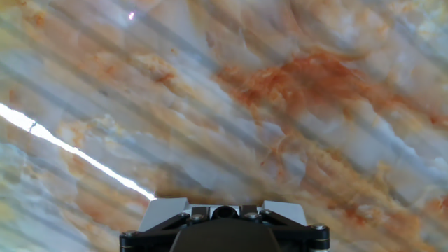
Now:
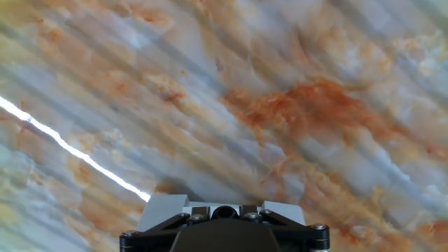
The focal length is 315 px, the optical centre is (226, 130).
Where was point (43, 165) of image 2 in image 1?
[35, 157]
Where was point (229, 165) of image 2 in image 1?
[226, 147]
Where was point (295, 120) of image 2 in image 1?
[291, 96]
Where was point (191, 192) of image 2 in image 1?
[188, 177]
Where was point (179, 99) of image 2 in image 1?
[170, 79]
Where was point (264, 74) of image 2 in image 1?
[257, 47]
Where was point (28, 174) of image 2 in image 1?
[21, 167]
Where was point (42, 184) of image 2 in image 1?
[36, 177]
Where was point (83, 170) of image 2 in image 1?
[77, 160]
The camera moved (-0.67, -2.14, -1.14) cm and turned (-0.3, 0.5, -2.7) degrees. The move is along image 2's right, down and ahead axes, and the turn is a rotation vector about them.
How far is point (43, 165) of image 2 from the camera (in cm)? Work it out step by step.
In image 1: (35, 157)
Lens distortion: small
With the camera's turn undone = (35, 157) rotated by (0.3, -0.5, 2.7) degrees = (30, 146)
Parallax in y = 146 - 165 = -19 px
Pixels from centre = 146 - 130 = 16 px
Depth = (focal length × move down - pixels from centre × move ahead) / parallax = (315 × (-2.14) - 16 × (-1.14)) / (-19) = (-674.1 - (-18.24)) / (-19) = -655.86 / (-19) = 34.5 cm
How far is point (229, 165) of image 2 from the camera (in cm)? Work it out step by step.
In image 1: (226, 147)
Lens distortion: small
With the camera's turn undone = (226, 147) rotated by (0.3, -0.5, 2.7) degrees = (222, 145)
Parallax in y = 145 - 165 = -20 px
Pixels from centre = 145 - 130 = 15 px
Depth = (focal length × move down - pixels from centre × move ahead) / parallax = (315 × (-2.14) - 15 × (-1.14)) / (-20) = (-674.1 - (-17.1)) / (-20) = -657 / (-20) = 32.9 cm
